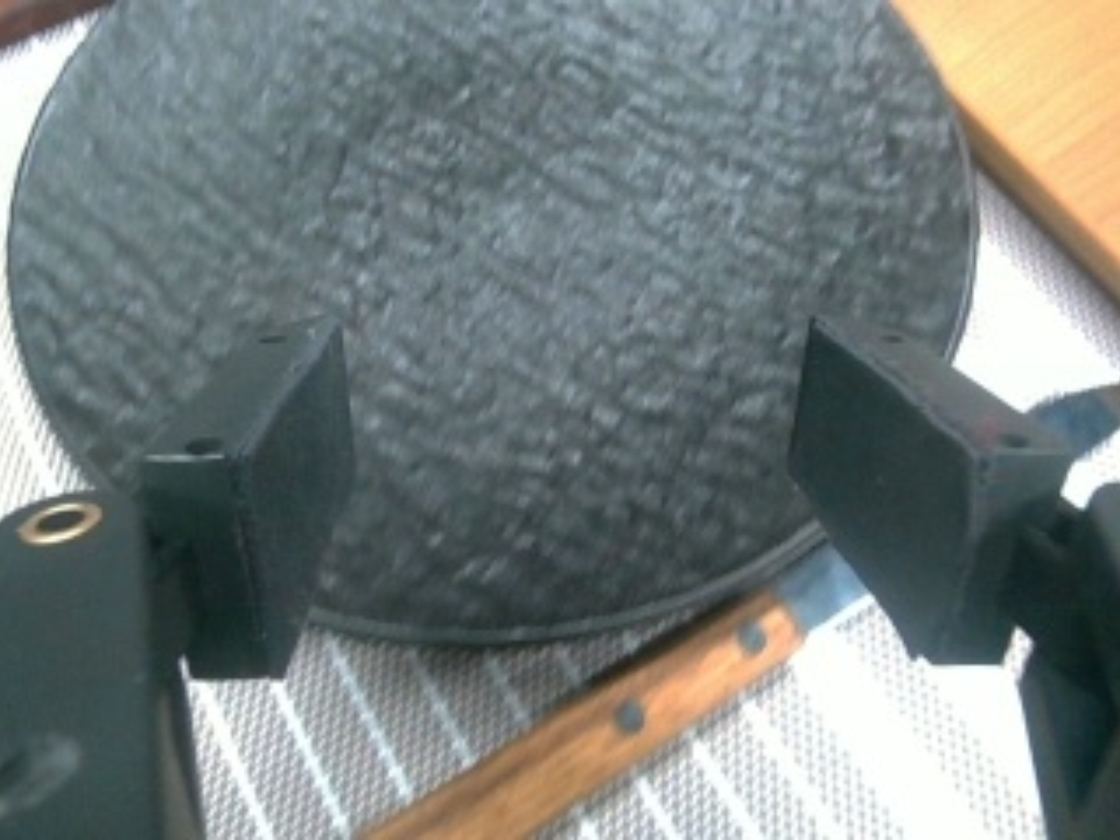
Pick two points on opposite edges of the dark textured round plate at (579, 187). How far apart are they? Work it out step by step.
Physical span ≈ 25.0 cm
Edges: (15, 320), (960, 320)
Span in pixels = 960 − 15 = 945 px
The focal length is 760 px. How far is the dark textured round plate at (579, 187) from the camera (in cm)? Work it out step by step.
Distance = focal length × physical span ÷ span in pixels = 760 × 25.0 ÷ 945 = 20.1 cm
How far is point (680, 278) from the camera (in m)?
0.209
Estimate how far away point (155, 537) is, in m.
0.077
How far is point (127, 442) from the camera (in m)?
0.184
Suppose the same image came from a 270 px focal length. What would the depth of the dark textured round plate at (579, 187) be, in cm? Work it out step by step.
Distance = focal length × physical span ÷ span in pixels = 270 × 25.0 ÷ 945 = 7.1 cm
